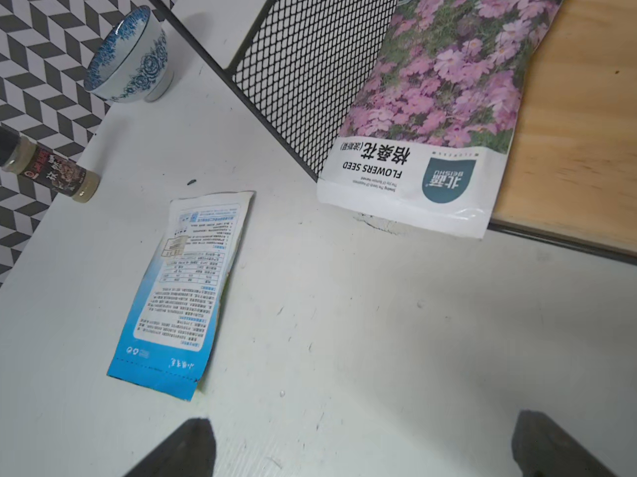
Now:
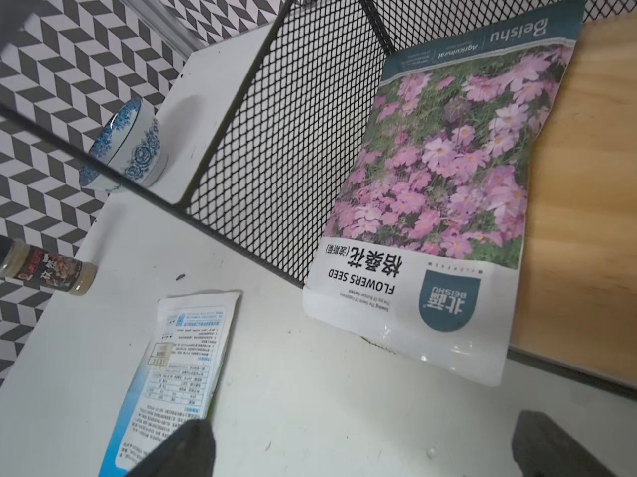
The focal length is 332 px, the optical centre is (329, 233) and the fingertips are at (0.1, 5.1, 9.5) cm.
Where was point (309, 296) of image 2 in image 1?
[324, 185]
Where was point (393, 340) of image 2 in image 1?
[398, 214]
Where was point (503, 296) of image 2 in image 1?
[493, 174]
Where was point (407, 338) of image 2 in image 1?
[409, 211]
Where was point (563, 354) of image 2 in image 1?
[534, 217]
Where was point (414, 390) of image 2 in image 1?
[409, 261]
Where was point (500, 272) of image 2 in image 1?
[492, 155]
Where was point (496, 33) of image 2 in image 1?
out of view
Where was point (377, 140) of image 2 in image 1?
[393, 52]
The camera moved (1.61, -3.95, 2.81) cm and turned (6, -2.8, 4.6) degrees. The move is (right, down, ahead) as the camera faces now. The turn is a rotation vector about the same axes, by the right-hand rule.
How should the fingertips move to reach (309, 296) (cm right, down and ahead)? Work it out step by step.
Match in image 1: (324, 185)
Lens distortion: small, but non-square pixels can throw off triangulation
Depth ≈ 18.8 cm
Right of the camera ≈ -1.1 cm
Down from the camera ≈ 3.3 cm
From the fingertips = (right, down, depth) − fingertips = (-1.1, 3.3, 18.8) − (0.1, 5.1, 9.5) = (-1.2, -1.8, 9.3) cm
Would closing now pinch that exact spot? no
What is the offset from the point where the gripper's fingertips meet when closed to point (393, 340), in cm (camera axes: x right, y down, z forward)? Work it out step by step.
Match in image 1: (398, 214)
Lens distortion: small, but non-square pixels can throw off triangulation
Depth ≈ 15.9 cm
Right of the camera ≈ 3.1 cm
Down from the camera ≈ 4.8 cm
From the fingertips = (right, down, depth) − fingertips = (3.1, 4.8, 15.9) − (0.1, 5.1, 9.5) = (3.0, -0.3, 6.4) cm
Would closing now pinch that exact spot? no
